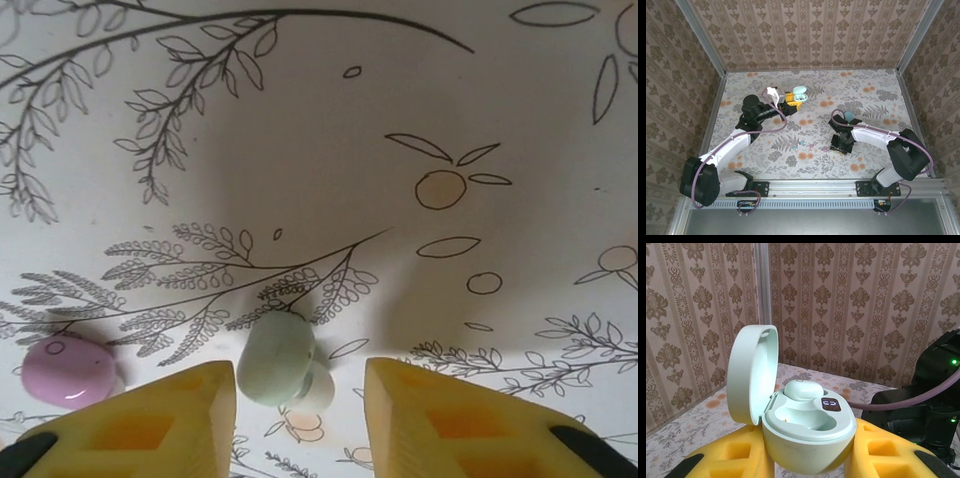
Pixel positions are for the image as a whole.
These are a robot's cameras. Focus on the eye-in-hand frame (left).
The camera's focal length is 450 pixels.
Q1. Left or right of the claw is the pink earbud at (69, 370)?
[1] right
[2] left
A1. 2

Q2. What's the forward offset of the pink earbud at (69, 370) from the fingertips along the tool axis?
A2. 1.0 cm.

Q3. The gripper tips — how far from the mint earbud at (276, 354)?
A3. 0.9 cm.

